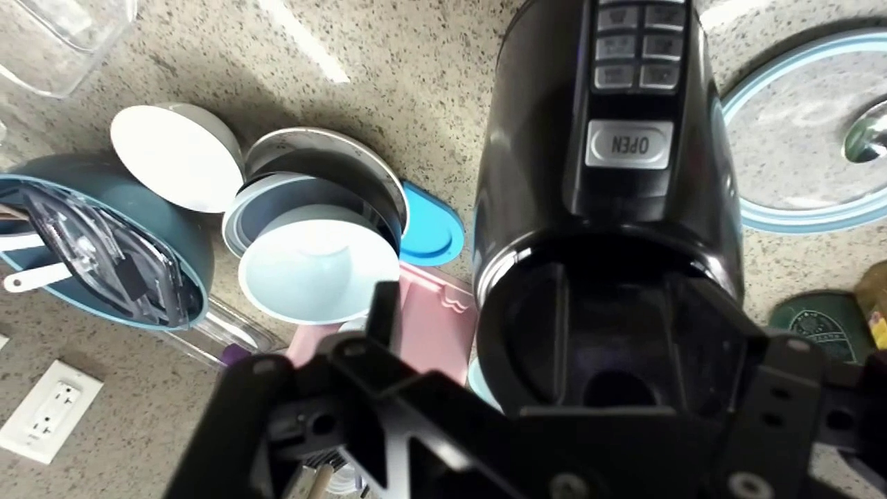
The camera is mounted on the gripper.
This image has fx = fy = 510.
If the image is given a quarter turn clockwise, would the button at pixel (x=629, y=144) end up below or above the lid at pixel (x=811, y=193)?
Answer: above
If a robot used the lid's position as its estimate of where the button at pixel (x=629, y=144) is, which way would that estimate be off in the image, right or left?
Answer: right
